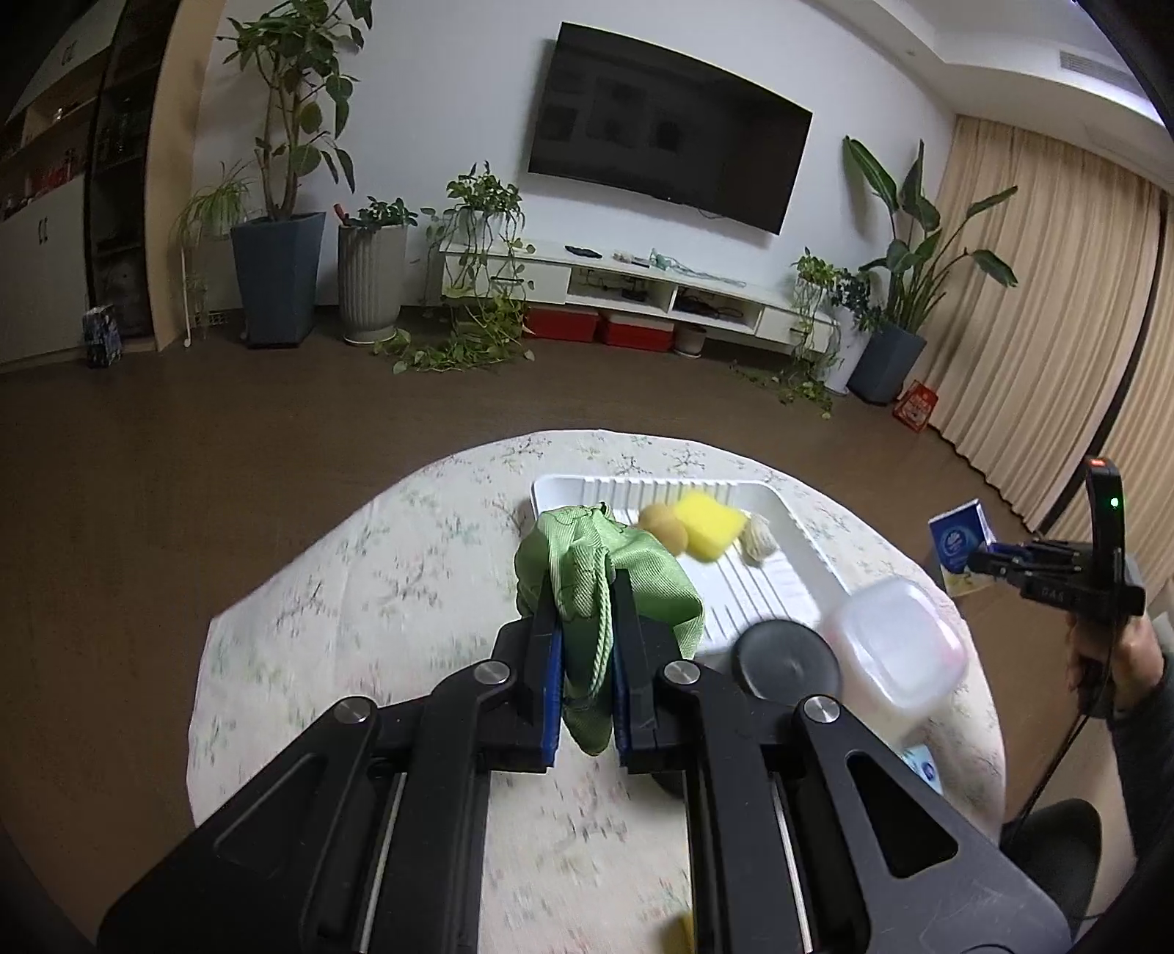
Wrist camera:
Which side of the image centre is crowded by the blue tissue pack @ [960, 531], right or left?
Options: left | right
right

If a divider is placed between the blue tissue pack and the yellow rectangular sponge, on which side of it in the image does the yellow rectangular sponge end up, left or right?
Options: left | right
left

